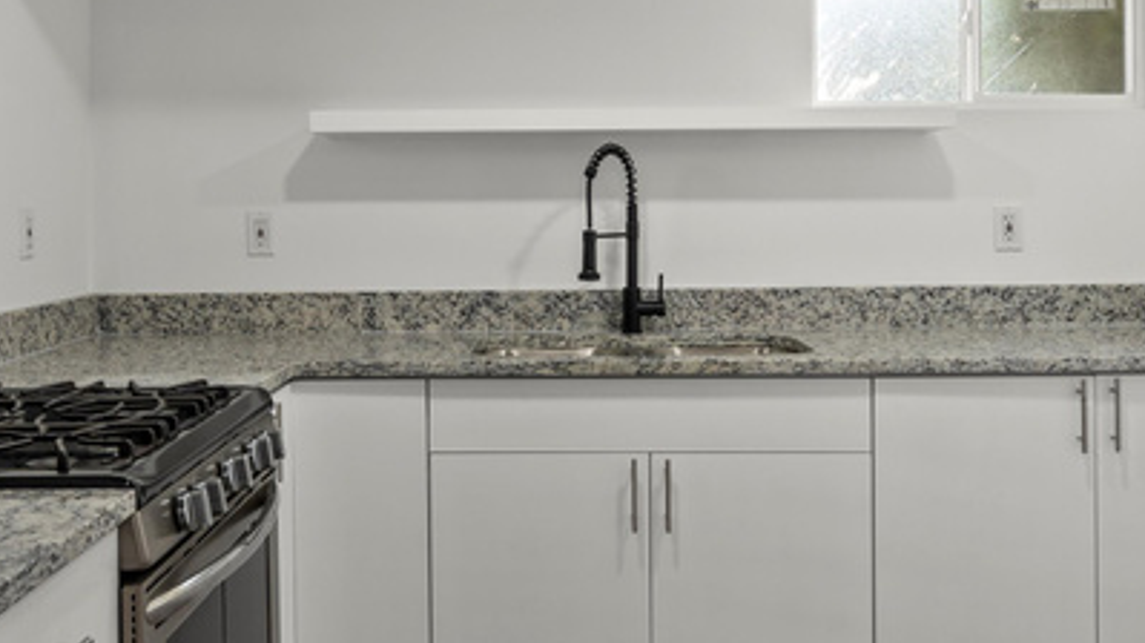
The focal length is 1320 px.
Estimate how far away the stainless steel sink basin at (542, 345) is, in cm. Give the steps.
Edges: (473, 345), (596, 349)
Physical span ≈ 29.7 cm
Span in pixels = sqrt((596 - 473)^2 + (349 - 345)^2) = 123 px
Depth = focal length * physical span / span in pixels = 1320 * 29.7 / 123 = 318.7 cm
